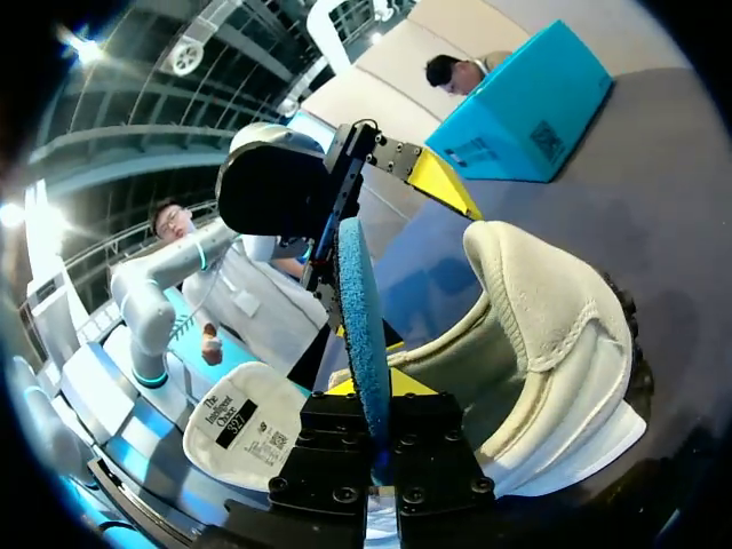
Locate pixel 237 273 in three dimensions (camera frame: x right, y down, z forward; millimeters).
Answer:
(-573, -29, 831)

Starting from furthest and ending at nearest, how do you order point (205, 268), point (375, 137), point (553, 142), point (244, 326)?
point (244, 326)
point (205, 268)
point (553, 142)
point (375, 137)

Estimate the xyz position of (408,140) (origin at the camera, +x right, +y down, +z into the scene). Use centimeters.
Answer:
(21.8, -115.1, 171.8)

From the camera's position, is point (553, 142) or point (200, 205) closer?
point (553, 142)

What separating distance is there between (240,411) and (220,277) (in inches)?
35.62

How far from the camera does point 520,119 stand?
7.86 inches

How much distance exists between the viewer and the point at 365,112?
1.61 m

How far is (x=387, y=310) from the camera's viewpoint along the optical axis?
1.605ft

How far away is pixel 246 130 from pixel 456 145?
35.3 cm

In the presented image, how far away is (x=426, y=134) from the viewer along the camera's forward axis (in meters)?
1.74

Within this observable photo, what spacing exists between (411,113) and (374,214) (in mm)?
974

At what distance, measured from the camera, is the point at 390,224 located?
5.881ft

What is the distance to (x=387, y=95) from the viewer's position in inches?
63.35

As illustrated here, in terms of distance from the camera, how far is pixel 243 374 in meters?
0.11

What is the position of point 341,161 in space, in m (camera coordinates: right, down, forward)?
(-0.027, -0.080, 0.146)

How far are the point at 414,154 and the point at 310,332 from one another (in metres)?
0.92

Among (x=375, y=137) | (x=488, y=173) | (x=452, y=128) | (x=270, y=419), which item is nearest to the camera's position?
(x=270, y=419)

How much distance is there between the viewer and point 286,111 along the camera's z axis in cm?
411.3

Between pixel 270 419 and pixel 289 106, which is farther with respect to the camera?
pixel 289 106

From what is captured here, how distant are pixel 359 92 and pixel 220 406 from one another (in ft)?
7.26

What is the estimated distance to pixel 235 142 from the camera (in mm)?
251

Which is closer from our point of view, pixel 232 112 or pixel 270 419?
pixel 270 419

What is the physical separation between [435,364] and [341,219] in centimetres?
12.1
